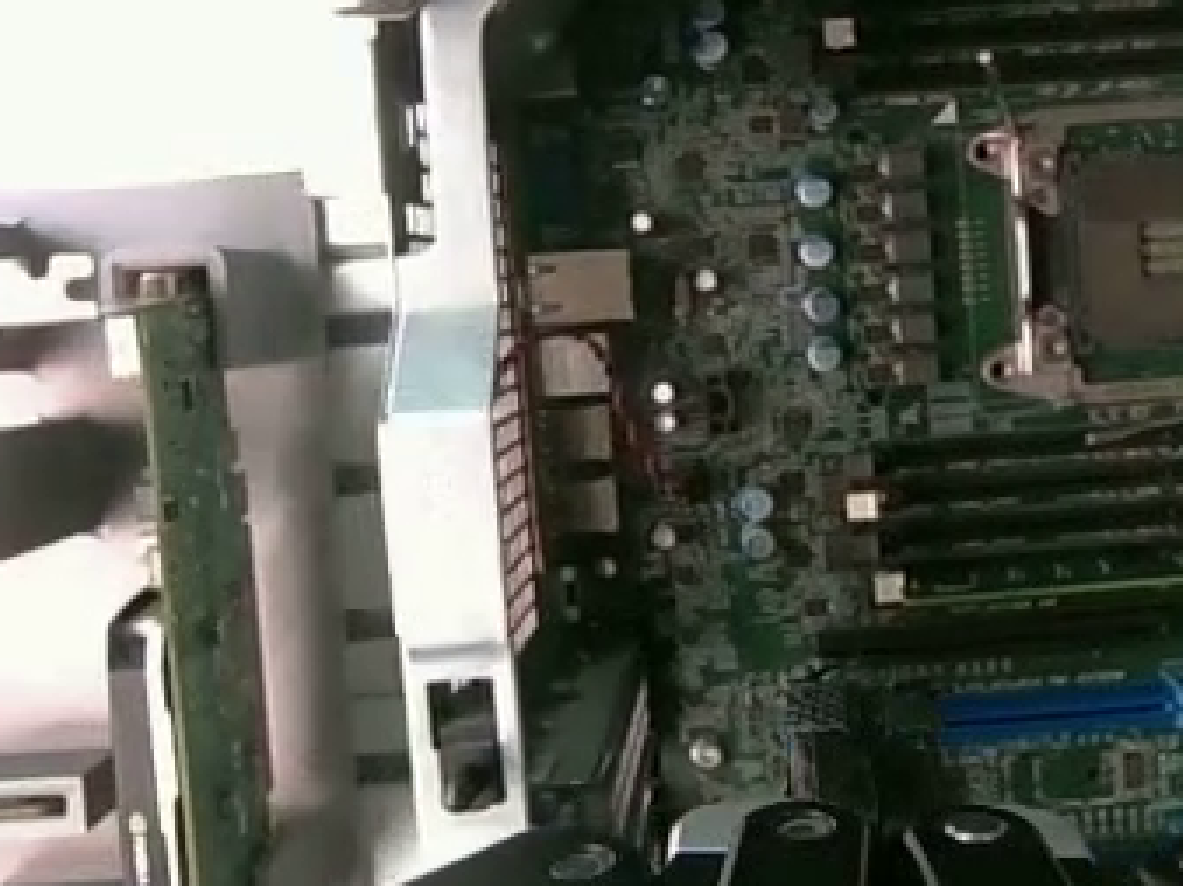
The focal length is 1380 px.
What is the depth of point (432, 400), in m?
0.20
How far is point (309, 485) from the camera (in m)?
0.37
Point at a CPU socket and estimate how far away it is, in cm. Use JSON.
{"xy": [1163, 222], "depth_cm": 35.2}
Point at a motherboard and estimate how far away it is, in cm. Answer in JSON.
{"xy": [1125, 372], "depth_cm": 35.3}
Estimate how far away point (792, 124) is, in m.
0.35
